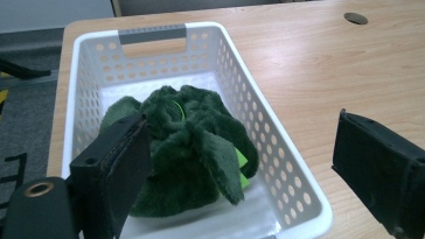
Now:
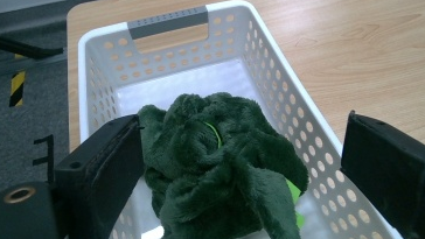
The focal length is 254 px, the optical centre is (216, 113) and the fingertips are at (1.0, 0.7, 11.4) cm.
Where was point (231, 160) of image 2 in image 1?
[191, 128]
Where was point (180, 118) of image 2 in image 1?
[153, 101]
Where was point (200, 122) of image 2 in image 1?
[169, 100]
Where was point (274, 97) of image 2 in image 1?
[237, 98]
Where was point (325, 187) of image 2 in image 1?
[272, 167]
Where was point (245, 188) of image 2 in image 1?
[199, 145]
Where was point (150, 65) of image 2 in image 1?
[133, 70]
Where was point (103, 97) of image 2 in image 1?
[89, 95]
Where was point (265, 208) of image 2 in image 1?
[214, 160]
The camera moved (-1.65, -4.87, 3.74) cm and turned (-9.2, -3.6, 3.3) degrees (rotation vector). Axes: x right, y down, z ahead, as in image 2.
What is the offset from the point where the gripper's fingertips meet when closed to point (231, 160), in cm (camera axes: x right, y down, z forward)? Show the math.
In image 1: (191, 128)
Lens distortion: small
Corrected for the turn = (191, 128) rotated by (9.2, 3.6, -3.3) degrees = (207, 88)
Shift in y = 88 - 160 = -72 px
Pixels from centre = 88 - 113 = -25 px
Depth = (focal length * move down - pixels from centre * move ahead) / shift = (254 * (-4.87) - (-25) * 3.74) / (-72) = (-1236.98 - (-93.5)) / (-72) = -1143.48 / (-72) = 15.9 cm
Right of the camera = (x - centre x) * depth / focal length = (231 - 216) * 15.9 / 254 = 0.9 cm
Down from the camera = (y - centre y) * depth / focal length = (160 - 113) * 15.9 / 254 = 2.9 cm
Offset = (right, down, depth) - fingertips = (0.9, 2.9, 15.9) - (1.0, 0.7, 11.4) = (-0.1, 2.2, 4.5) cm
Between the fingers? no
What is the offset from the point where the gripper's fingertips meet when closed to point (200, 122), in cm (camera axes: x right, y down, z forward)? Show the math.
In image 1: (169, 100)
Lens distortion: small
Corrected for the turn = (169, 100) rotated by (9.2, 3.6, -3.3) degrees = (183, 61)
Shift in y = 61 - 122 = -61 px
Pixels from centre = 61 - 113 = -52 px
Depth = (focal length * move down - pixels from centre * move ahead) / shift = (254 * (-4.87) - (-52) * 3.74) / (-61) = (-1236.98 - (-194.48)) / (-61) = -1042.5 / (-61) = 17.1 cm
Right of the camera = (x - centre x) * depth / focal length = (200 - 216) * 17.1 / 254 = -1.1 cm
Down from the camera = (y - centre y) * depth / focal length = (122 - 113) * 17.1 / 254 = 0.6 cm
Offset = (right, down, depth) - fingertips = (-1.1, 0.6, 17.1) - (1.0, 0.7, 11.4) = (-2.1, -0.1, 5.7) cm
Between the fingers? no
